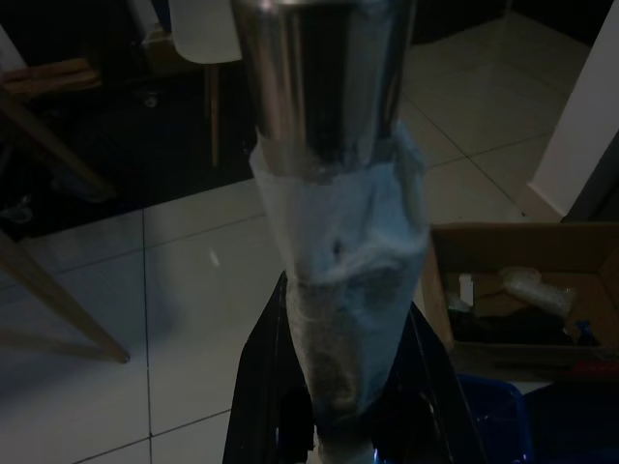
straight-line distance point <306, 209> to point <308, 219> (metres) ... 0.002
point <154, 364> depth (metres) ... 0.995
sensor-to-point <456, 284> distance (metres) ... 0.948
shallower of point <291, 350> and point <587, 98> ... point <291, 350>
